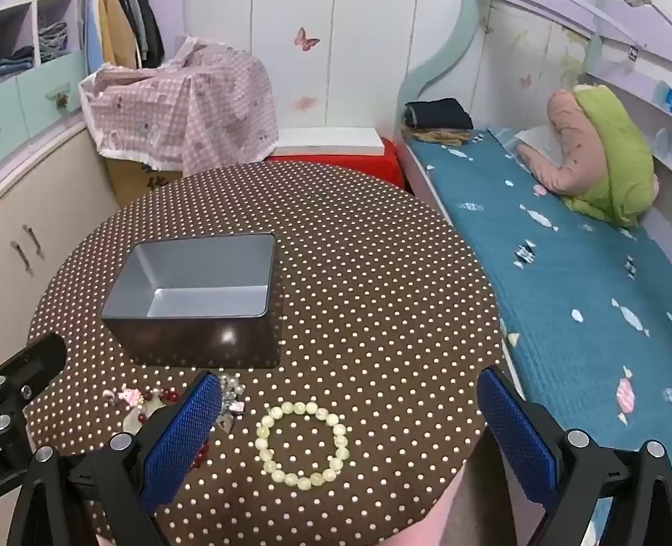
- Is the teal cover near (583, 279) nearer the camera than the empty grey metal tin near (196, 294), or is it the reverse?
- The empty grey metal tin.
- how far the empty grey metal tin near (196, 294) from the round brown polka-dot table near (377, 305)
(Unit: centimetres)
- ~18.4 cm.
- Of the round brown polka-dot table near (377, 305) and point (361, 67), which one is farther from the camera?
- Point (361, 67).
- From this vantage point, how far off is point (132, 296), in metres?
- ~0.257 m.
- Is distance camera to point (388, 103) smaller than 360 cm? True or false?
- True.
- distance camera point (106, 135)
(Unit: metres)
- ~0.829 m.
